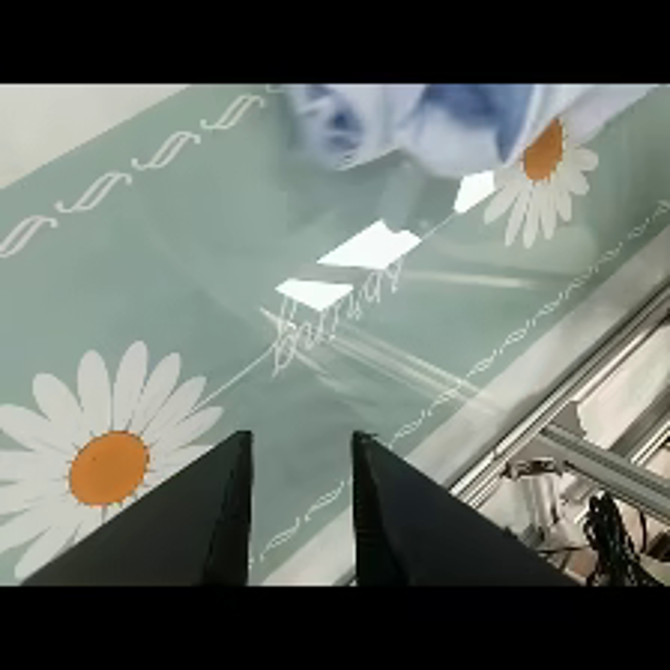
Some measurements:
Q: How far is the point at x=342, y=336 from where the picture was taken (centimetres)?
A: 39.3 cm from the camera.
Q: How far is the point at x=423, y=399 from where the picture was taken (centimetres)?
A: 45.2 cm from the camera.
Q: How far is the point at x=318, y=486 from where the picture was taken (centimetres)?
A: 41.9 cm from the camera.
